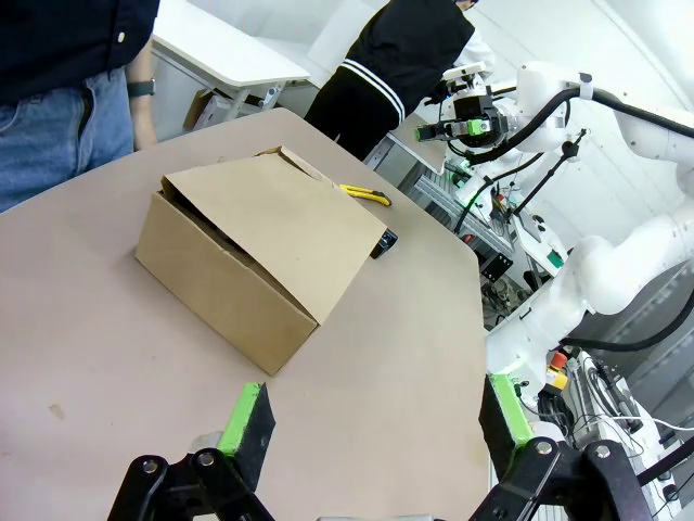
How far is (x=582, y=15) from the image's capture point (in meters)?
2.270

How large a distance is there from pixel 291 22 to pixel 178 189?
2688mm

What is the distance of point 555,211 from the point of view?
326.2cm

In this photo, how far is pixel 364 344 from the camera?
461mm

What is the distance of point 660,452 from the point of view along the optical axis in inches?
36.29

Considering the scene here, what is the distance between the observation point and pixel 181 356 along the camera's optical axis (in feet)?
1.019

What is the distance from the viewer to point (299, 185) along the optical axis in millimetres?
458

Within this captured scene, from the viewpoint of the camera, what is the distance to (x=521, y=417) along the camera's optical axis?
0.346 ft

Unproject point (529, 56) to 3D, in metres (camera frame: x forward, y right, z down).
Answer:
(2.577, 1.445, -1.658)

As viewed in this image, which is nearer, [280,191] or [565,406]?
[280,191]

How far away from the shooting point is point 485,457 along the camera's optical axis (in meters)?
0.433

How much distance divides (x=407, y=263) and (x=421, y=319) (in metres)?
0.136

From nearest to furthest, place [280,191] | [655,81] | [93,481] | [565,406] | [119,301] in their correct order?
[93,481] → [119,301] → [280,191] → [565,406] → [655,81]

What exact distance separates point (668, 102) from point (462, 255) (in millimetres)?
3260

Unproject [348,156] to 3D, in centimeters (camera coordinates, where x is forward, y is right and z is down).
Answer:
(88.1, 0.3, -25.2)

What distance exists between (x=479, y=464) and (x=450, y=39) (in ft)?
5.149

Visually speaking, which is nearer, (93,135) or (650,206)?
(93,135)
